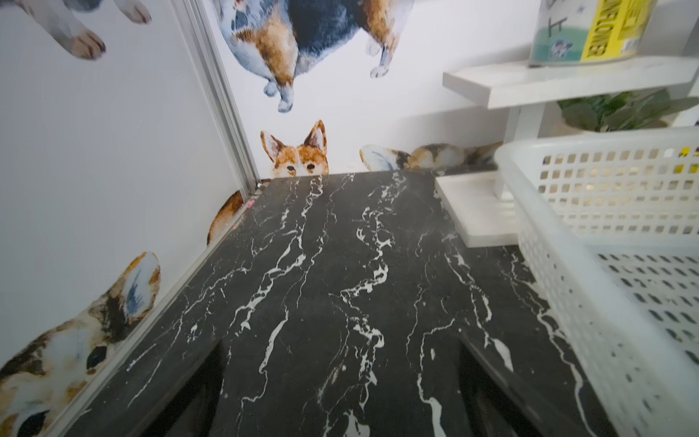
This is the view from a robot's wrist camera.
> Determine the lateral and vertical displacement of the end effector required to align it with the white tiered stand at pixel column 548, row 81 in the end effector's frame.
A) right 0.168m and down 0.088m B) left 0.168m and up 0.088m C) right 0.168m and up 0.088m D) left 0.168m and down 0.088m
C) right 0.168m and up 0.088m
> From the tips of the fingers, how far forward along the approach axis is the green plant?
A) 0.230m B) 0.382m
A) 0.230m
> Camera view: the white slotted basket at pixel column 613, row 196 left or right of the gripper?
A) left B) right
B) right
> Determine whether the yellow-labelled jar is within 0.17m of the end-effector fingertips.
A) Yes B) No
B) No
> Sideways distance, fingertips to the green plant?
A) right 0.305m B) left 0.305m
A) right 0.305m
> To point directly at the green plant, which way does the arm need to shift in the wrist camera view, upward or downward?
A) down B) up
B) up
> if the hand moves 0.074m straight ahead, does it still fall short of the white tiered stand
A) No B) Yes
B) Yes
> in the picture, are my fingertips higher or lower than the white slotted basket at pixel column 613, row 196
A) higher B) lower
B) lower
